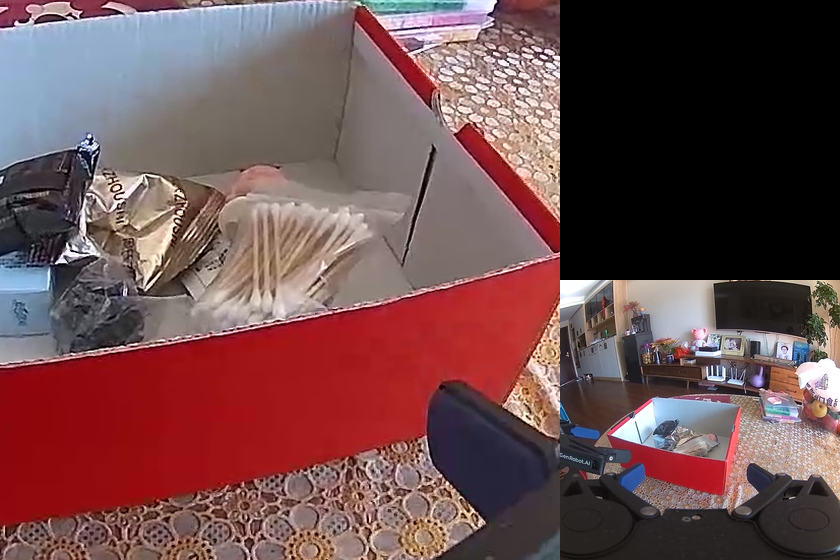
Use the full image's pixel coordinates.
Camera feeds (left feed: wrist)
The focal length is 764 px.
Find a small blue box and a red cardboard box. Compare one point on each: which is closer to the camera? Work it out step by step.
Small blue box: pixel (18, 298), depth ≈ 34.0 cm
Red cardboard box: pixel (193, 435), depth ≈ 26.1 cm
Depths: 26.1 < 34.0
Answer: red cardboard box
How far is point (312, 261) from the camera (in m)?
0.31
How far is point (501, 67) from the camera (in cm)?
59.3
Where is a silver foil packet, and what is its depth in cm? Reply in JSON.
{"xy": [147, 221], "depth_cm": 37.6}
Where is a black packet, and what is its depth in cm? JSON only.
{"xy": [30, 205], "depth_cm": 33.2}
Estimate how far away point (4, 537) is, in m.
0.28
